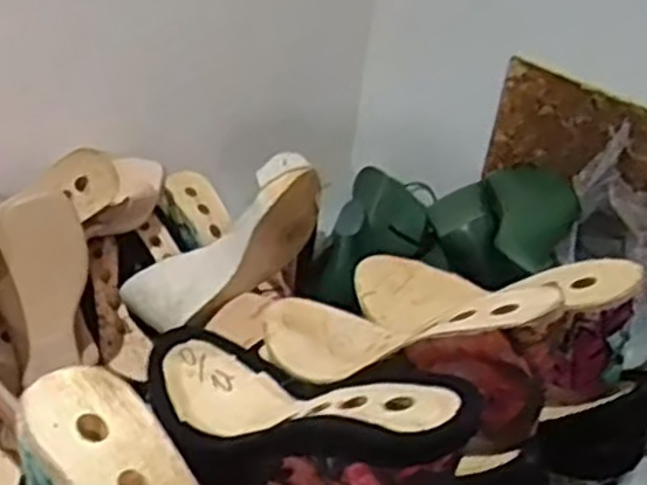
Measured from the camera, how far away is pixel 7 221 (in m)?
0.784

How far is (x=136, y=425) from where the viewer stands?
42.8 centimetres

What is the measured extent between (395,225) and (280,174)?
0.254 metres

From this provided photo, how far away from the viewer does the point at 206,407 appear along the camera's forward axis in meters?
0.529

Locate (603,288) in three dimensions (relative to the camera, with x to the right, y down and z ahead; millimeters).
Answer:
(170, 28, 526)

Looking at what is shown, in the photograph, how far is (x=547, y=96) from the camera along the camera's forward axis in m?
1.007

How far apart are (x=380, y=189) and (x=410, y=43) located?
0.668 feet

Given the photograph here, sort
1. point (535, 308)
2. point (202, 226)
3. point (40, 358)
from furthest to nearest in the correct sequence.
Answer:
point (202, 226) → point (40, 358) → point (535, 308)

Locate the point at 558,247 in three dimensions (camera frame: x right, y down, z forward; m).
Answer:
(0.250, 0.005, 0.924)

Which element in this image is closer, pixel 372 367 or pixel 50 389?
pixel 50 389

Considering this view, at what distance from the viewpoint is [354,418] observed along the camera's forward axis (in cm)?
41.9

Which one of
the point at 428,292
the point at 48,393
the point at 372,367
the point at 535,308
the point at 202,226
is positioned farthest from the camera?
the point at 202,226

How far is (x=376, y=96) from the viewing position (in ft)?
3.975

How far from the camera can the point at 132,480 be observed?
0.412 m

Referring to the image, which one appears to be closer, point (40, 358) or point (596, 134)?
point (40, 358)

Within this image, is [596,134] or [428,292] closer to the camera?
[428,292]

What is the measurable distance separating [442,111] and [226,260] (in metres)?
0.454

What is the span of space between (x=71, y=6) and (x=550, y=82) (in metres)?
0.551

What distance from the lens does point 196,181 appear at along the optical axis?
104.5 cm

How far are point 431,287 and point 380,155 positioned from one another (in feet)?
1.961

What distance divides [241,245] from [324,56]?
0.501 meters

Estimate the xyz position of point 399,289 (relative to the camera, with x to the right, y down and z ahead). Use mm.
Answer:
(59, 37, 670)

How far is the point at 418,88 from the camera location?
1160 millimetres
